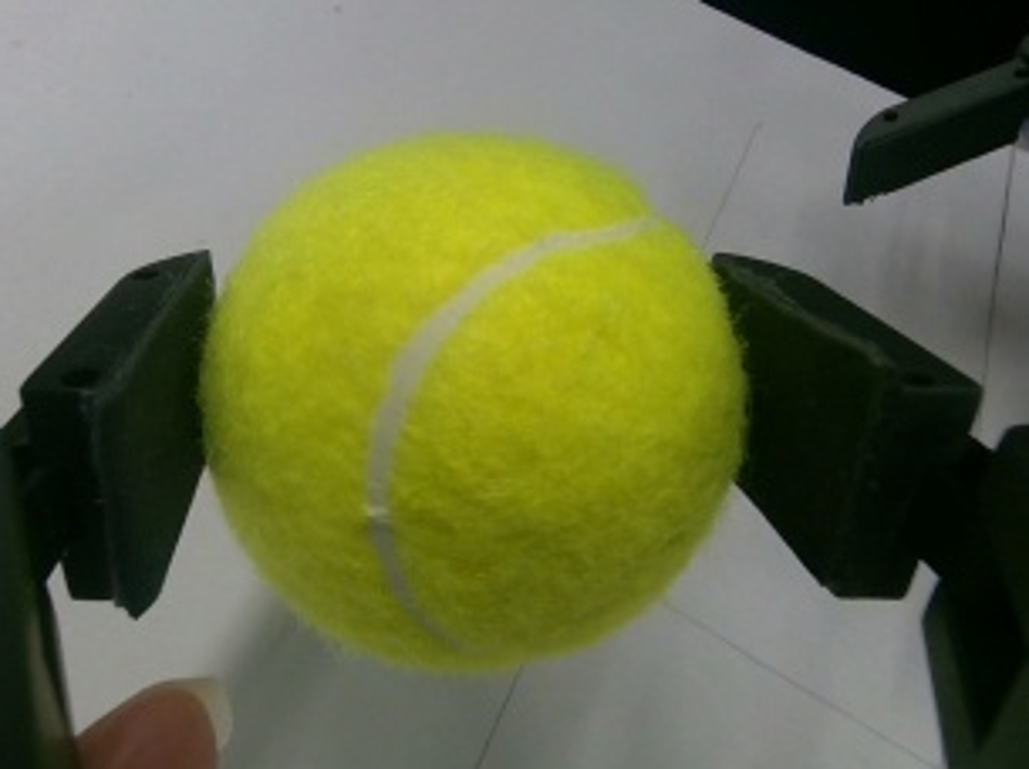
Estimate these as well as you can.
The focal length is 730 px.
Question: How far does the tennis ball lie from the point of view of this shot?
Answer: 0.076 m

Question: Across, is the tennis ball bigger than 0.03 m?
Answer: Yep

